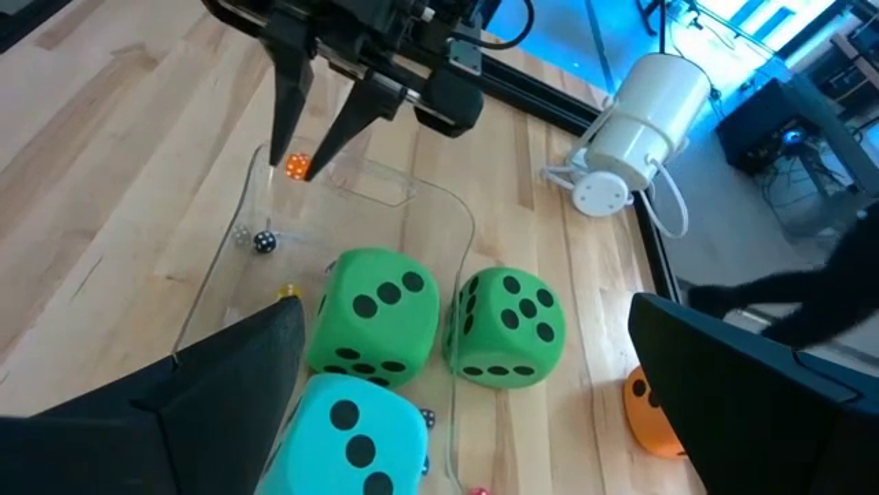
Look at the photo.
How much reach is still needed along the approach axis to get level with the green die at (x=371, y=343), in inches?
6
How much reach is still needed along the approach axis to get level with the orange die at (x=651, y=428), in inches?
9
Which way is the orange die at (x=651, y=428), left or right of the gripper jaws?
right
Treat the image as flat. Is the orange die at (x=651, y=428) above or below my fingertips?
below
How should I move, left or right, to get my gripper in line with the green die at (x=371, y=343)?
left
